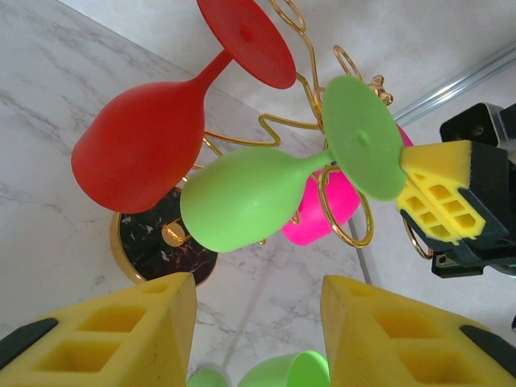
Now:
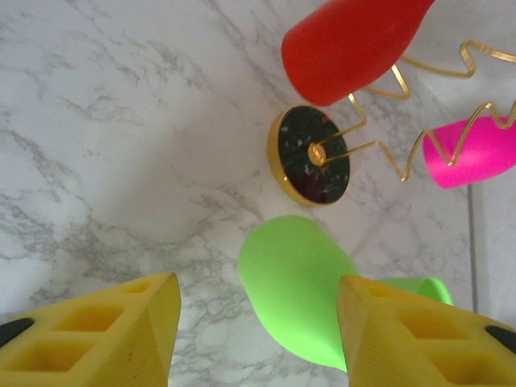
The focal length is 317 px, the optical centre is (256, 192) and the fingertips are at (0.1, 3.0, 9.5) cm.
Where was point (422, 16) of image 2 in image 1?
[202, 107]
